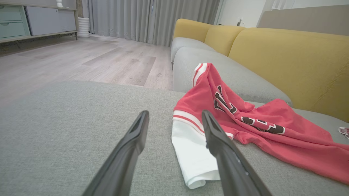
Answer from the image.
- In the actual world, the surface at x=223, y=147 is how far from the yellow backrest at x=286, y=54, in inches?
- 39.7 inches.
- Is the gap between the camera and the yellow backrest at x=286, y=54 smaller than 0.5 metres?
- No.
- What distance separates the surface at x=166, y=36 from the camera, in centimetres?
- 329.5 centimetres.
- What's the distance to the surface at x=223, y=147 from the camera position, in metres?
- 0.071 metres.
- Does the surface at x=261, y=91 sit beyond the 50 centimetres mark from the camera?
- Yes.
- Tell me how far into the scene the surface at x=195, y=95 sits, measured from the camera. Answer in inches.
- 8.9 inches.
